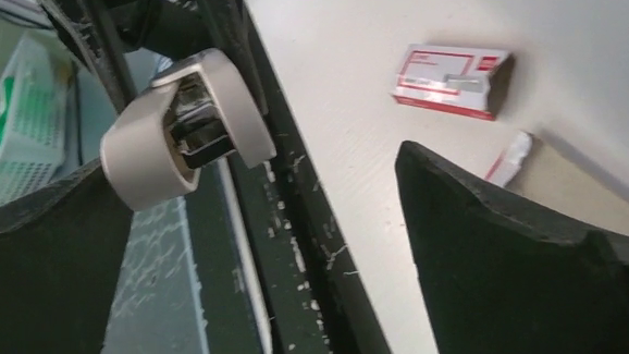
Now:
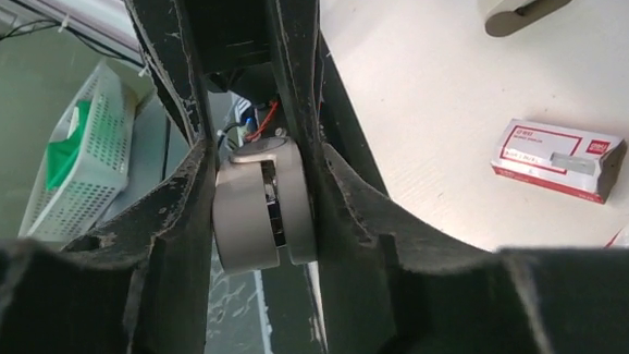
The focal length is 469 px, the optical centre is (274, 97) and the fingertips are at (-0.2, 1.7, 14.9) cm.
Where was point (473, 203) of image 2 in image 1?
[379, 135]
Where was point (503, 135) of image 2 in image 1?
[402, 62]
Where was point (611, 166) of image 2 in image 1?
[502, 81]
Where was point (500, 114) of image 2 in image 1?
[400, 42]
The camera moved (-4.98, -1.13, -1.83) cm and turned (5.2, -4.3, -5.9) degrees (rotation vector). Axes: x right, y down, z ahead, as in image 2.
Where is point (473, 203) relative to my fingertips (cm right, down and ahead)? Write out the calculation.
Match in image 1: (379, 135)
Lens distortion: small
Without the rotation = (379, 135) rotated by (-5.2, 4.3, 5.9) degrees = (411, 192)
Shift in x = 411 - 473 = -62 px
Pixels from centre = 411 - 274 = 137 px
Depth = (focal length * move right - pixels from centre * move ahead) / shift = (469 * (-4.98) - 137 * (-1.83)) / (-62) = (-2335.62 - (-250.71)) / (-62) = -2084.91 / (-62) = 33.6 cm
Right of the camera = (x - centre x) * depth / focal length = (473 - 274) * 33.6 / 469 = 14.3 cm
Down from the camera = (y - centre y) * depth / focal length = (203 - 97) * 33.6 / 469 = 7.6 cm
Offset = (right, down, depth) - fingertips = (14.3, 7.6, 33.6) - (-0.2, 1.7, 14.9) = (14.5, 5.9, 18.7) cm
Between the fingers? no
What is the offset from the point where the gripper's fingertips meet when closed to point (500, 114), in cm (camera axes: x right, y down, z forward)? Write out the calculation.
Match in image 1: (400, 42)
Lens distortion: small
Without the rotation = (400, 42) rotated by (-5.2, 4.3, 5.9) degrees = (441, 99)
Shift in x = 441 - 500 = -59 px
Pixels from centre = 441 - 274 = 167 px
Depth = (focal length * move right - pixels from centre * move ahead) / shift = (469 * (-4.98) - 167 * (-1.83)) / (-59) = (-2335.62 - (-305.61)) / (-59) = -2030.01 / (-59) = 34.4 cm
Right of the camera = (x - centre x) * depth / focal length = (500 - 274) * 34.4 / 469 = 16.6 cm
Down from the camera = (y - centre y) * depth / focal length = (114 - 97) * 34.4 / 469 = 1.2 cm
Offset = (right, down, depth) - fingertips = (16.6, 1.2, 34.4) - (-0.2, 1.7, 14.9) = (16.8, -0.5, 19.5) cm
Between the fingers? no
